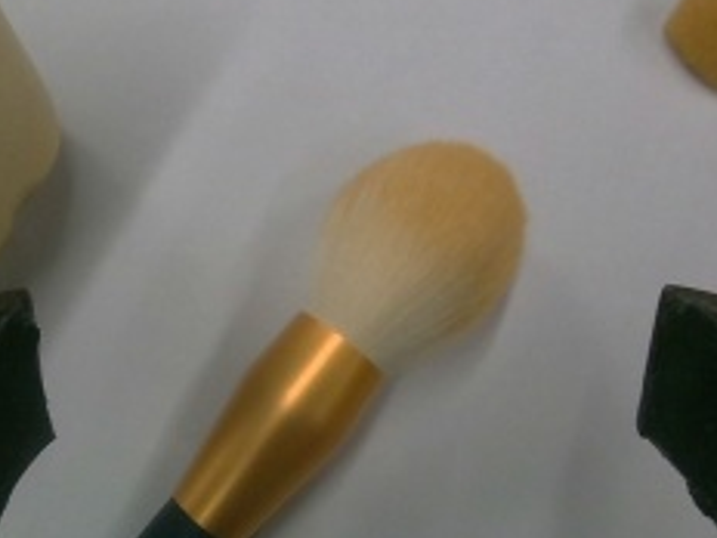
In camera coordinates, the point at (675,505) has a depth of 156 millimeters.
Comparing how far the point at (199,91) and the fat brush seen at (344,350) are from the camera, the farther is the point at (199,91).
In the depth comparison of the point at (143,211) and the point at (332,233), the closer one is the point at (332,233).
Of the two, the point at (205,486) and the point at (434,134), the farther is the point at (434,134).
In the real scene, the fat brush seen at (344,350) and the point at (205,486) are separated by 38 millimeters, point to point.
From where the picture was taken, the point at (16,502) is about 140 millimeters away.
The direct distance between the point at (434,134) and the point at (675,505) works out to 103 millimeters.
